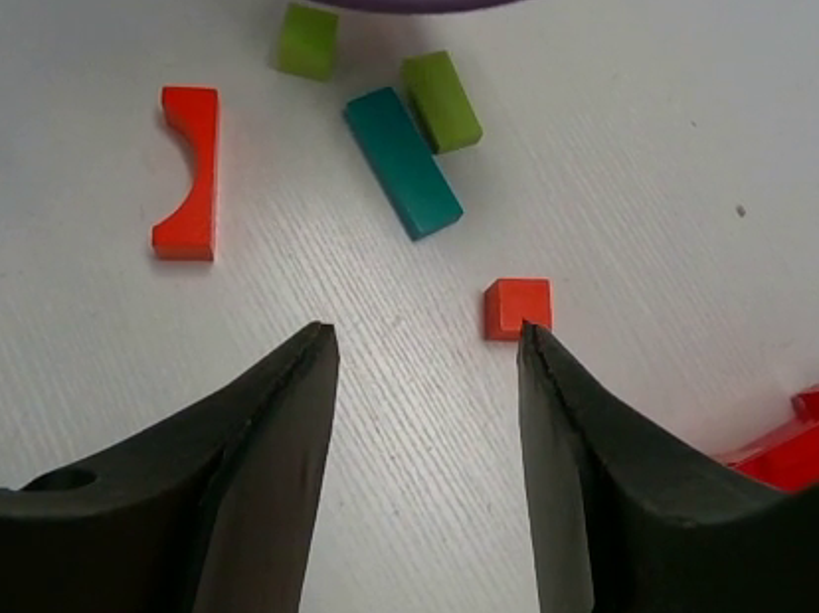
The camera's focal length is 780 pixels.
<question>Would the gripper have to move left or right to meet the small red cube at pixel x=513, y=299? Answer in a sentence.</question>
<answer>The answer is right.</answer>
<question>How far away from the viewer does the small red cube at pixel x=513, y=299 sit? No need to be exact. Answer in a sentence.</question>
<answer>I'd estimate 36 centimeters.</answer>
<question>How far forward is the small green wooden cube at pixel x=430, y=78, measured from the fingertips along where the gripper points? No need to be exact. Tell me briefly.</question>
<answer>About 24 centimeters along the axis.</answer>
